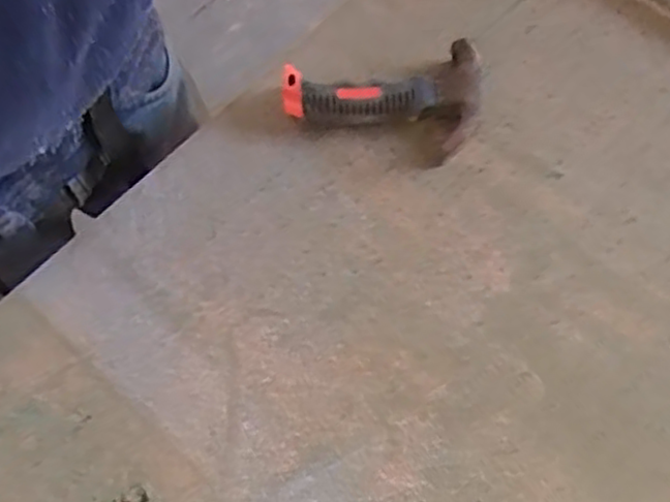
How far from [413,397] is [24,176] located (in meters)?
0.336

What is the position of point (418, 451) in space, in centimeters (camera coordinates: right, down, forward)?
(5.4, 12.9, 47.5)

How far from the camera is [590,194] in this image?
54.6 centimetres

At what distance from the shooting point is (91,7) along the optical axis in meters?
0.392

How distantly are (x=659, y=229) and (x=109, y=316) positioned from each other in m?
0.400

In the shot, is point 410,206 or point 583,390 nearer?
point 583,390

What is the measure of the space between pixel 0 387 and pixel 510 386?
342 millimetres

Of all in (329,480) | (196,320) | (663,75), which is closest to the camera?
(329,480)

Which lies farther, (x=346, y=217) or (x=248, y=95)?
(x=248, y=95)

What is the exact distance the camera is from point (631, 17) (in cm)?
61.4

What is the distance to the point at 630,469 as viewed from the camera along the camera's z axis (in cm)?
45.6

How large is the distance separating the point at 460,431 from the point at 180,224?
253mm

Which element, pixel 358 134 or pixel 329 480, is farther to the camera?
pixel 358 134

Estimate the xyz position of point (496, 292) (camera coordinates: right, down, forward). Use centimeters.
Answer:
(11.4, 3.0, 52.0)

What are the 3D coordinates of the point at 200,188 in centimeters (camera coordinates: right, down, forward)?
(-10.3, -4.8, 57.4)

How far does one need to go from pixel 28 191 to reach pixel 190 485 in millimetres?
270

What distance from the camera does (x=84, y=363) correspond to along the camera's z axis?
0.521 meters

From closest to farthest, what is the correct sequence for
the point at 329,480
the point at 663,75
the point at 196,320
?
the point at 329,480 < the point at 196,320 < the point at 663,75

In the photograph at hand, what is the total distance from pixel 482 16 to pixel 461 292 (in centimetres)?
25.9

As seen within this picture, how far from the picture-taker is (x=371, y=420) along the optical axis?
487 mm

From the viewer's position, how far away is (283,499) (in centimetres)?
46.8

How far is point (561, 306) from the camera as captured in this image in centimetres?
51.2

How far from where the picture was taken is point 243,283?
0.536m
